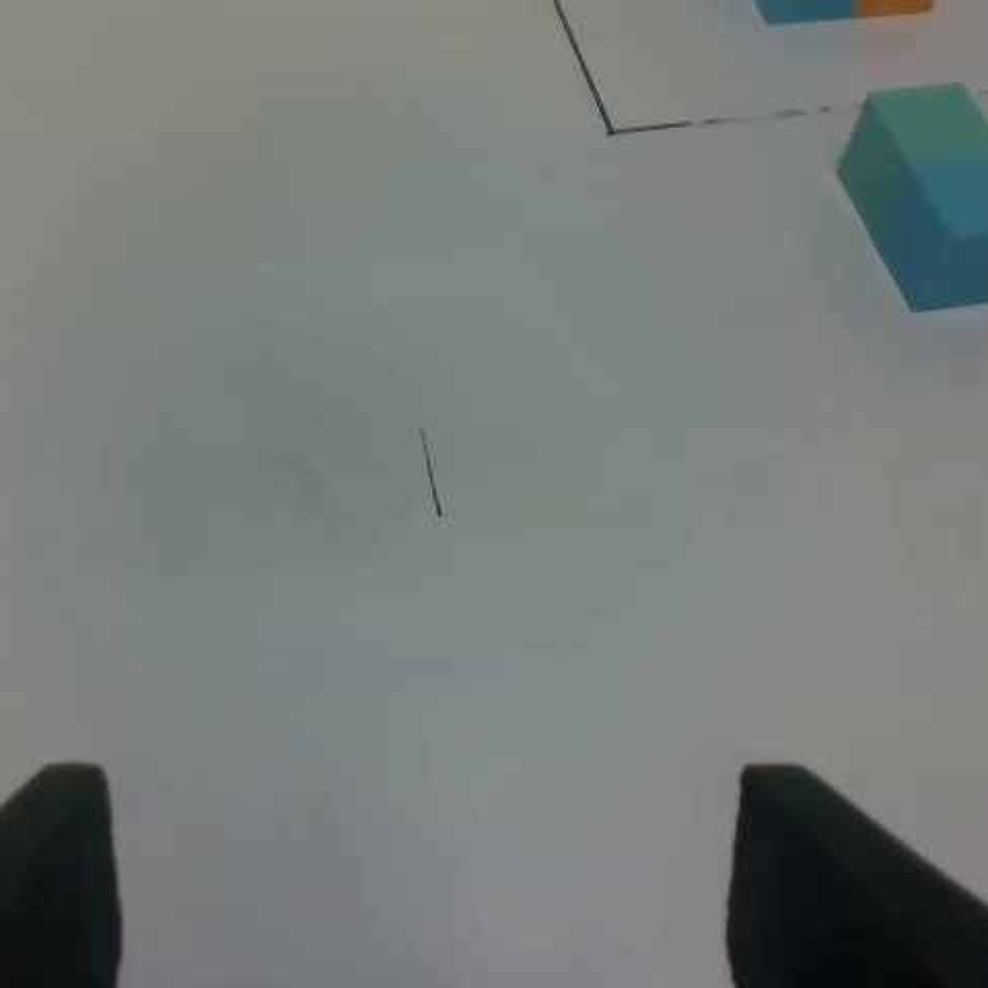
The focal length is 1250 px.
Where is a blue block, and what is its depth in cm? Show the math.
Location: (976, 217)
Edges: (954, 161), (970, 304)
Span in pixels = sqrt((970 - 954)^2 + (304 - 161)^2) = 144 px
Actual span: about 4.9 cm
Depth = focal length * actual span / span in pixels = 1250 * 4.9 / 144 = 42.5 cm
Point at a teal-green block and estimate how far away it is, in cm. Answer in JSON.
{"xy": [935, 124], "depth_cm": 44.5}
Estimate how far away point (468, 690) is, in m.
0.36
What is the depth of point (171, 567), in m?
0.38
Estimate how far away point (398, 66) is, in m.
0.51
